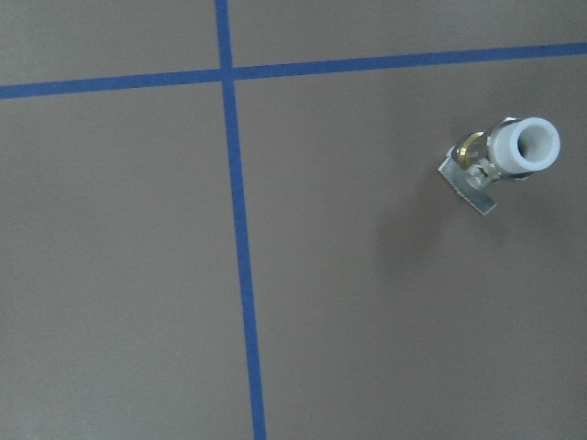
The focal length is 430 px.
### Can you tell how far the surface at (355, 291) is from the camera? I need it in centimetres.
The surface at (355, 291) sits about 35.5 cm away.

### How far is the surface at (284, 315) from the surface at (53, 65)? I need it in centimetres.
Somewhere around 26.9 cm.

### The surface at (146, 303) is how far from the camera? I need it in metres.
0.341 m from the camera.

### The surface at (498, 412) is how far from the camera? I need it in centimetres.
About 36.7 cm.

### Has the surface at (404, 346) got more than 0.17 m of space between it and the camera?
Yes.

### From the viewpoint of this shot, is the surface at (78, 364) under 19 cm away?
No.

